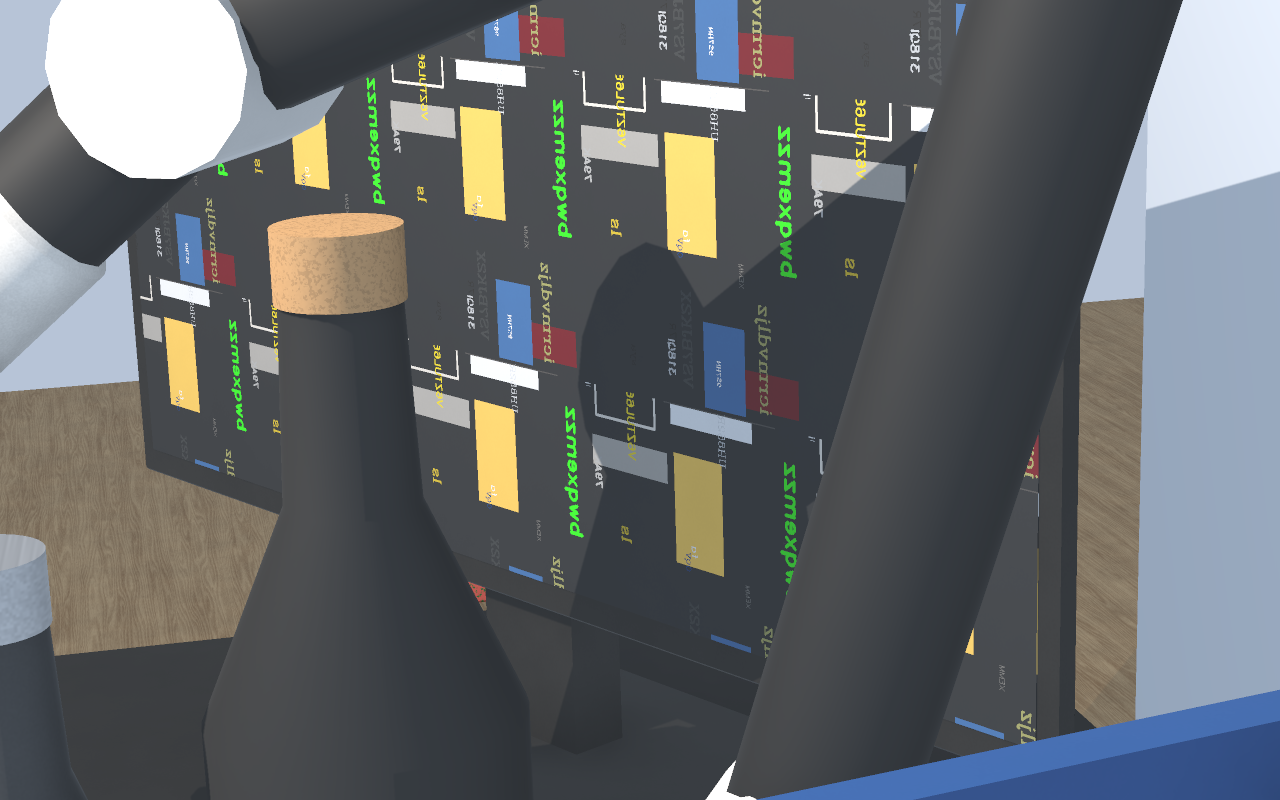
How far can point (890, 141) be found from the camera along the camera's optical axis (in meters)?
0.788

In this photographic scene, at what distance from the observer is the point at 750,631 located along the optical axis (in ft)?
2.900

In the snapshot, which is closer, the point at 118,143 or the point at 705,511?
the point at 118,143

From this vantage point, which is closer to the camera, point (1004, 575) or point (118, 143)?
point (118, 143)

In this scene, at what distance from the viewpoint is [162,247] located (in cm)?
114.2

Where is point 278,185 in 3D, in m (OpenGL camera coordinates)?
(-0.157, 0.093, -1.059)

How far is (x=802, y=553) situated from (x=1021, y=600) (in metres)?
0.153

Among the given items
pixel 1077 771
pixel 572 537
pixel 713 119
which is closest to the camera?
pixel 1077 771

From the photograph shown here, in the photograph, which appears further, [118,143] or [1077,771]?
[118,143]

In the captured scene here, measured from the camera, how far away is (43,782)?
0.550m

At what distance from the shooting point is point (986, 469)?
0.623m

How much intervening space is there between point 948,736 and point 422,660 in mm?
322

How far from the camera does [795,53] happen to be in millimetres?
812

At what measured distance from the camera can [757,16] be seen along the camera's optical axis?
32.35 inches

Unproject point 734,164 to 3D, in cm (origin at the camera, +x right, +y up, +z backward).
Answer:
(3.3, 8.1, -84.4)

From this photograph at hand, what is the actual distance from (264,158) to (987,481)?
20.54 inches

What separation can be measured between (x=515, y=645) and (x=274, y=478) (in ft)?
0.537

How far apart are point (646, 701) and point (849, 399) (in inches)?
17.02

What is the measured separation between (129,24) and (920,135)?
0.814 feet

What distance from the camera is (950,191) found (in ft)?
1.982

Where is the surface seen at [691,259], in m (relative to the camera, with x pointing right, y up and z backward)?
(0.018, 0.050, -0.869)

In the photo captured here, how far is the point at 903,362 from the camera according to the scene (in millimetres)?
618

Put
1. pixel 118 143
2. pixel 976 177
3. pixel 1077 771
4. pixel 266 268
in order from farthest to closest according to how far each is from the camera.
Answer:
pixel 266 268 > pixel 118 143 > pixel 976 177 > pixel 1077 771
